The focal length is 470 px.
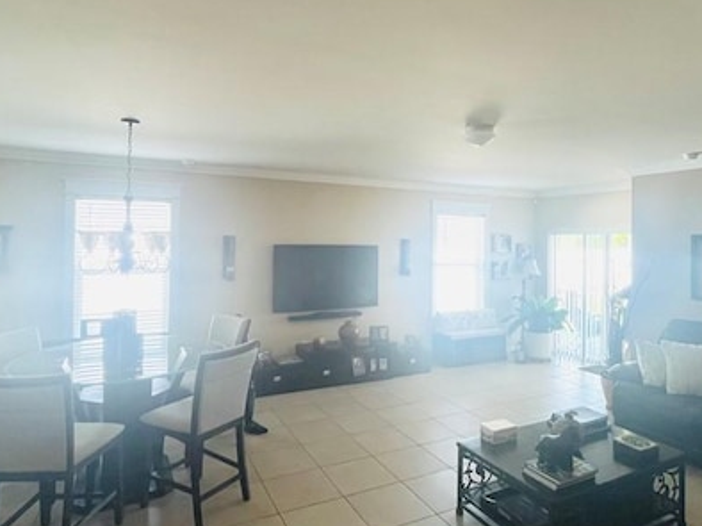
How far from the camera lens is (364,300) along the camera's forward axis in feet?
20.7

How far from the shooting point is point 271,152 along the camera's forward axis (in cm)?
461

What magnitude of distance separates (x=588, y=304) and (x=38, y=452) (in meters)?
6.76

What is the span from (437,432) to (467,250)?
3.45 meters

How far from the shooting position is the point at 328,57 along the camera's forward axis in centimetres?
222

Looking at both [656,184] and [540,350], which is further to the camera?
[540,350]

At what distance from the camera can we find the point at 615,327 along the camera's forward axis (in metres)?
5.34

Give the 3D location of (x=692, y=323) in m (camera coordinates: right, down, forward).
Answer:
(3.26, 0.57, 4.30)

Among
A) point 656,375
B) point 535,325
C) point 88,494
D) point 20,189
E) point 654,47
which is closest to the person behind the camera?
point 654,47

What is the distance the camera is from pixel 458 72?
2.34 m

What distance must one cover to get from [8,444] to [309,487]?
1815 millimetres

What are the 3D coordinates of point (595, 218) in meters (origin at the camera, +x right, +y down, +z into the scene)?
(3.56, -0.66, 6.54)

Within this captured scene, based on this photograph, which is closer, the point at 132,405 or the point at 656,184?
the point at 132,405

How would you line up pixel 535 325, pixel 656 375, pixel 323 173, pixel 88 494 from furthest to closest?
pixel 535 325
pixel 323 173
pixel 656 375
pixel 88 494

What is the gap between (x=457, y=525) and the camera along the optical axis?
9.66ft

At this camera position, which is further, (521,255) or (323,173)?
(521,255)

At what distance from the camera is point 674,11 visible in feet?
5.44

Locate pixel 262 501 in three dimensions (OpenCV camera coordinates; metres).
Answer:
(-0.57, 1.58, 3.27)

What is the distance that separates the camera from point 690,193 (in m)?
4.53

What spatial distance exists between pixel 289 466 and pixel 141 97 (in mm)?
2850

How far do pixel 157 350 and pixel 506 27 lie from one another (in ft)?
14.1

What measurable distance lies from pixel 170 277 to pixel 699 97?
504 cm

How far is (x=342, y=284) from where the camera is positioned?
6.14 meters
